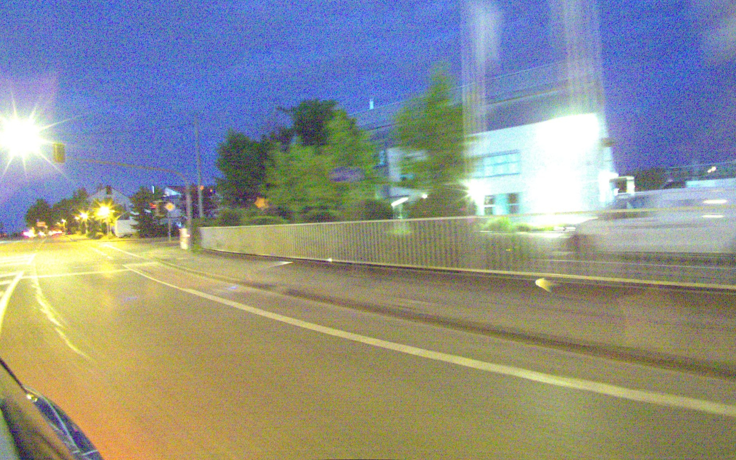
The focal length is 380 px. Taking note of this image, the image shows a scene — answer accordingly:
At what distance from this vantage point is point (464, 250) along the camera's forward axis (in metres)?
9.35

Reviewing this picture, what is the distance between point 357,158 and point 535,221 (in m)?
8.46

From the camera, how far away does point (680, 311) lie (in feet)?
18.3

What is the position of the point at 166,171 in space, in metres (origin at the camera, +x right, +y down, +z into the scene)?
(-12.28, -3.50, 23.91)

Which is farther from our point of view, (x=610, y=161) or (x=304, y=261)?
(x=610, y=161)

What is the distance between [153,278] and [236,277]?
3607 mm

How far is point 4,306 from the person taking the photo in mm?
8230

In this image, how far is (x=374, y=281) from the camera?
32.0 feet

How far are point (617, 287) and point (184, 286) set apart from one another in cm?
1058

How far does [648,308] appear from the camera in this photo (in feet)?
19.1

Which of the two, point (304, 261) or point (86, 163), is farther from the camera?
point (86, 163)

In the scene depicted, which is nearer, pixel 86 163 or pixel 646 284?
pixel 646 284

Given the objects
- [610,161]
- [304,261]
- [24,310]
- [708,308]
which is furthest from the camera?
[610,161]

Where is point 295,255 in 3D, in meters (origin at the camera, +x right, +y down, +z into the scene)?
(-2.39, 0.94, 13.72)

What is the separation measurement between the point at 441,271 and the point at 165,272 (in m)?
11.6

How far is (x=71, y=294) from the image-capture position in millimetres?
9903

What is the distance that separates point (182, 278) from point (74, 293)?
3.61 m

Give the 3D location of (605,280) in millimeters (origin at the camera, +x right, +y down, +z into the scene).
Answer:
(4211, 878, 6627)

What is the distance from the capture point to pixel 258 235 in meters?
15.8

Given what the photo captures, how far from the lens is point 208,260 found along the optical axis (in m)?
18.5

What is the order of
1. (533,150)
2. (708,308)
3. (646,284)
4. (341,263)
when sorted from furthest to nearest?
(533,150), (341,263), (646,284), (708,308)

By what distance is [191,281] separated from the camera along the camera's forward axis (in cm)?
1244

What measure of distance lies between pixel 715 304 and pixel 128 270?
18.5 m
